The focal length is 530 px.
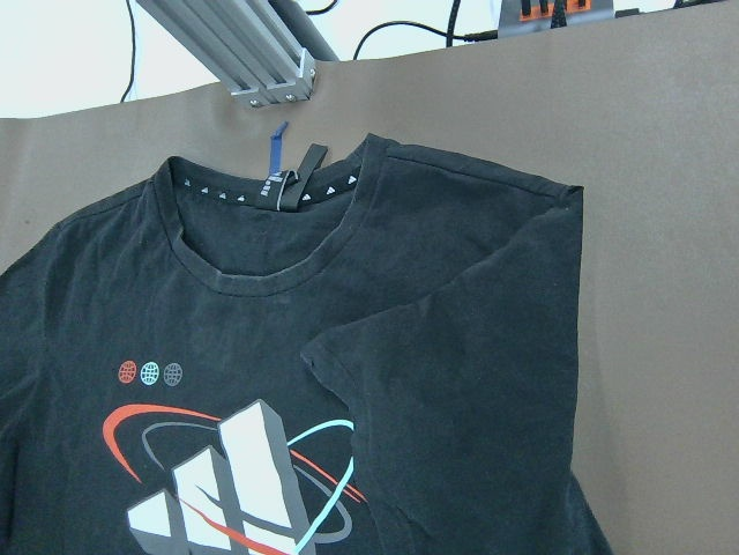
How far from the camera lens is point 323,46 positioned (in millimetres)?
490

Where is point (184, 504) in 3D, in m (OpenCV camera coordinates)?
(-0.134, 0.164, 0.382)

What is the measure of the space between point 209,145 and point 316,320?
19.3cm

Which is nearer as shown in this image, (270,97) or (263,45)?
(263,45)

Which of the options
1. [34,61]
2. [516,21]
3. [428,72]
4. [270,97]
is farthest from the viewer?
[34,61]

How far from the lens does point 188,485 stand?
385 millimetres

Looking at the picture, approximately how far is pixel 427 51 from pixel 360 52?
0.13m

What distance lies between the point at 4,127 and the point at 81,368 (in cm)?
29.9

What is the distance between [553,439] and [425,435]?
0.07m

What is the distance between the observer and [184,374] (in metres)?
0.41

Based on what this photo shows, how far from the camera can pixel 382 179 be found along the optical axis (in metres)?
0.38

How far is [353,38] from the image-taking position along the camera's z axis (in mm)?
565

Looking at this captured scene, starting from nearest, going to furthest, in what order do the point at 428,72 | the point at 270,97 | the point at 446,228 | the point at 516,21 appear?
the point at 446,228 < the point at 428,72 < the point at 270,97 < the point at 516,21

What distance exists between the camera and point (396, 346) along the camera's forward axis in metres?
0.33

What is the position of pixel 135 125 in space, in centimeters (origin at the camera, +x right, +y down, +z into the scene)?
(-22.0, -14.0, 49.8)

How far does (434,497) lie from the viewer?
0.31 metres

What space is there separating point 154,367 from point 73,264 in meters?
0.14

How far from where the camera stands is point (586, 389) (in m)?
0.31

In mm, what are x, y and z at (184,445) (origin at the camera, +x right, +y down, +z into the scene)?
(-138, 125, 395)

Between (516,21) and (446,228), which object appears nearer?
(446,228)

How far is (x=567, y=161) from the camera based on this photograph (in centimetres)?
34.7

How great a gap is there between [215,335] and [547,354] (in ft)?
0.79

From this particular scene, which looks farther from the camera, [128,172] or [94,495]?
[128,172]
